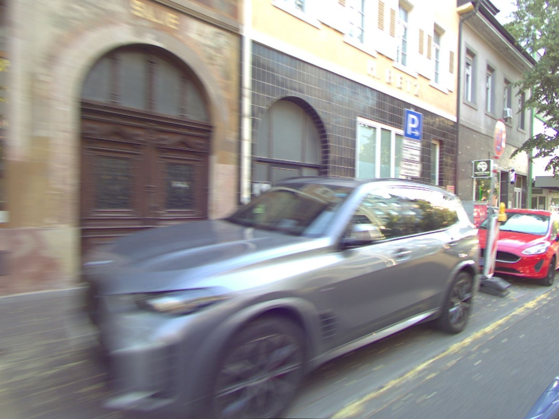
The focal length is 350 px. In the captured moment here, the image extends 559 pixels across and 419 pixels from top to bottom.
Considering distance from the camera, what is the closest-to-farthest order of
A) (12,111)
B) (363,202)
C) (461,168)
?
(363,202) < (12,111) < (461,168)

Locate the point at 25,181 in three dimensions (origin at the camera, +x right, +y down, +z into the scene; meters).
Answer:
(-3.42, -0.37, 4.77)

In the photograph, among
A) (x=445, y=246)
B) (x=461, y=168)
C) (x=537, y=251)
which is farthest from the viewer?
(x=461, y=168)

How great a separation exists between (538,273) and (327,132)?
17.2 ft

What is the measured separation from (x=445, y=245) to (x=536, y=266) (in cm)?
427

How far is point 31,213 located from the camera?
15.9 feet

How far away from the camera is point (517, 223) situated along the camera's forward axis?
302 inches

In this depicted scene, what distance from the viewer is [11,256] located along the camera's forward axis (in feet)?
15.4

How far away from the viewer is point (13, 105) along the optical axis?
4.66 metres

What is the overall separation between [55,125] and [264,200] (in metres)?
3.29

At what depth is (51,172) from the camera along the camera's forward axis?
16.3ft

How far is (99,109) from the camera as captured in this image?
5473mm

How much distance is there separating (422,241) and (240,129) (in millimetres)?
4518

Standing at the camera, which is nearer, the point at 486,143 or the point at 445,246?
the point at 445,246

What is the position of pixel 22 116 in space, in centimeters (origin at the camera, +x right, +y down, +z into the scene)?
(-345, -121, 474)

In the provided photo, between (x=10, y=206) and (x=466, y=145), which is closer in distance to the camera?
(x=10, y=206)

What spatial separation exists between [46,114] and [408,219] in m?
4.97

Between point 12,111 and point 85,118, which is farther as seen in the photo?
point 85,118

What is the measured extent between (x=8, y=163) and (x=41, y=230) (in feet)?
3.05

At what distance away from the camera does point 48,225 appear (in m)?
4.96

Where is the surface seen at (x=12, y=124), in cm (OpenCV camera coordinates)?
(-353, -108, 466)

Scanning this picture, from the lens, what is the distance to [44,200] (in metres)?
4.93

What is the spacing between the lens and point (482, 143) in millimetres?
14892
